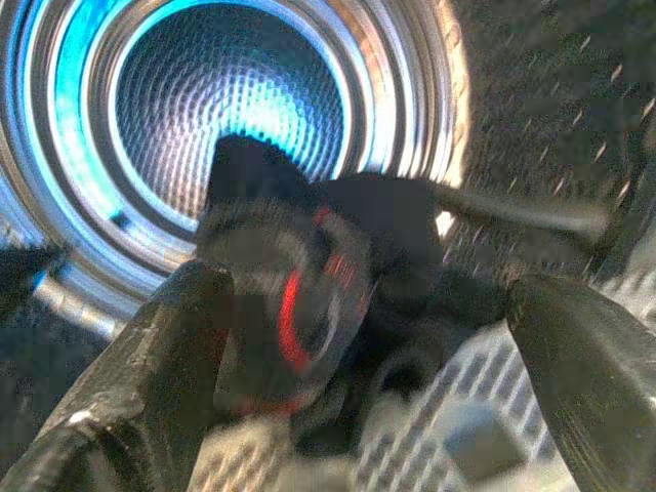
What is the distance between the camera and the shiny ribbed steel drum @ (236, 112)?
23.2 in.

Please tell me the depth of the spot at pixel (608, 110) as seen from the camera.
13.7 in.

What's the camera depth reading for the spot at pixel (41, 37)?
18.8 in.

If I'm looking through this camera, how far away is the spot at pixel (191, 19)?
21.4 in.

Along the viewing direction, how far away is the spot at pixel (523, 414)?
6.4 in.

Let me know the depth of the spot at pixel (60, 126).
20.2 in.

